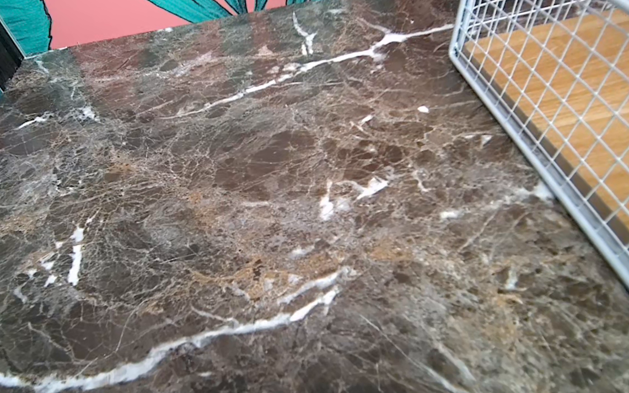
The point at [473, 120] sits 25.0 centimeters from the camera.
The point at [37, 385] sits 15.7 centimeters from the camera.
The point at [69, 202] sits 22.6 centimeters from the camera.
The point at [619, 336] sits 16.8 centimeters from the camera.
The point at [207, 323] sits 17.5 centimeters from the camera.
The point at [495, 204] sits 21.0 centimeters from the camera.
